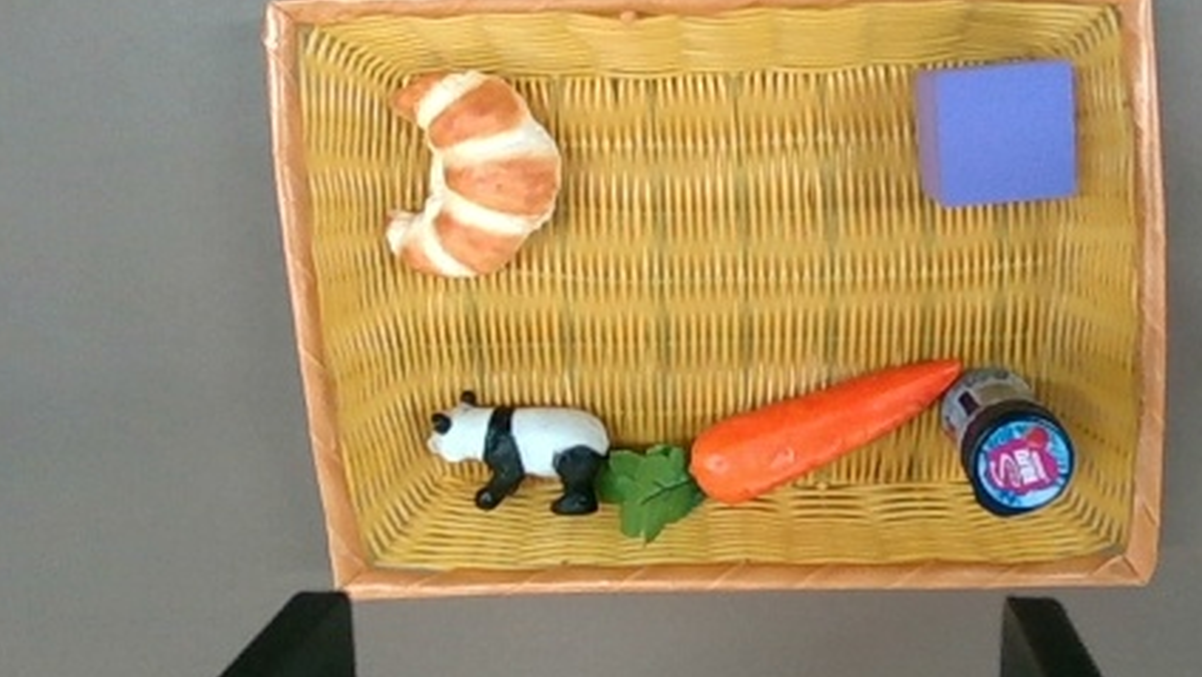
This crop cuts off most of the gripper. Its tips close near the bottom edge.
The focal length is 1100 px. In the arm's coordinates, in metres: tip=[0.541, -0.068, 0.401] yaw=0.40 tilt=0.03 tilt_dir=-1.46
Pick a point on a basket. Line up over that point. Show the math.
Basket: at (746, 250)
Spot straight below the gripper: (733, 280)
Error right in the image ≈ 0.007 m
Error up in the image ≈ 0.016 m
Image right, in the arm's axes = (cos(yaw), sin(yaw)) = (cos(0.40), sin(0.40)) = (0.921, 0.389)
Image up, in the arm's axes = (-sin(yaw), cos(yaw)) = (-0.389, 0.921)
Move = error right * image right + error up * image up = 0.007 * (0.921, 0.389) + 0.016 * (-0.389, 0.921) = (0.000, 0.017) m
Target = tip + move = (0.541, -0.068) + (0.000, 0.017) = (0.541, -0.051) m
Length of the move = sqrt(0.000^2 + 0.017^2) = 0.017 m
Lined up already (within 0.02 m)? 0.017 < 0.02, so yes
